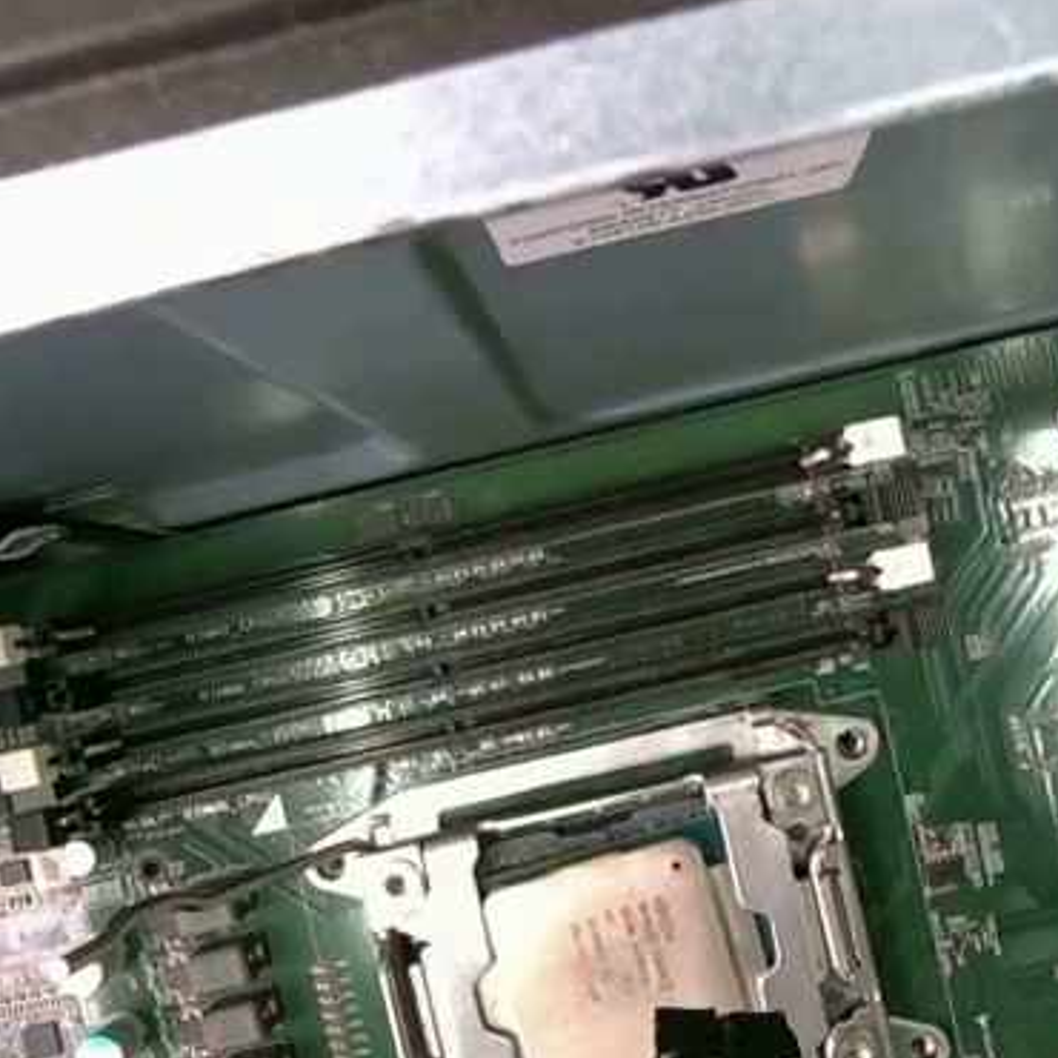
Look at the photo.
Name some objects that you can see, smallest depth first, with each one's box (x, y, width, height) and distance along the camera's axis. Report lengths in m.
black memory slot: [117, 612, 781, 194], 0.197 m
black memory slot: [123, 572, 718, 209], 0.198 m
black memory slot: [117, 555, 718, 197], 0.199 m

